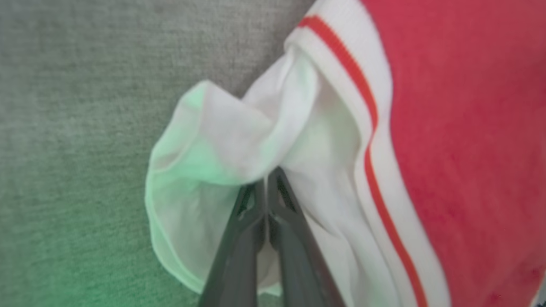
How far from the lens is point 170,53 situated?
69 mm

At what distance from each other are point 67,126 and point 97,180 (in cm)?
1.6

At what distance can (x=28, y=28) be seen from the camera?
59mm

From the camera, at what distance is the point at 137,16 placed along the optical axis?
6.5 cm

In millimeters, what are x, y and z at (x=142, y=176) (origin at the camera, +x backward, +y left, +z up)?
(-74, 38, -7)

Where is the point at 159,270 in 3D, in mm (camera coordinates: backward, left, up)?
(-84, 36, -37)

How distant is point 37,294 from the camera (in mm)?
74

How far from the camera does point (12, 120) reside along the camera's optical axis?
6.2cm

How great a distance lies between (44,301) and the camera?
0.075 m

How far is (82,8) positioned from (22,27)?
0.051ft

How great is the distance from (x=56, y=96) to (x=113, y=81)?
0.57 inches

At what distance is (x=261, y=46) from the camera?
76mm

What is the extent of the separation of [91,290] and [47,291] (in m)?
0.012

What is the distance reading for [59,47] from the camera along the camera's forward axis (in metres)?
0.062

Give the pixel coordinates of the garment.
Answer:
(485, 109)
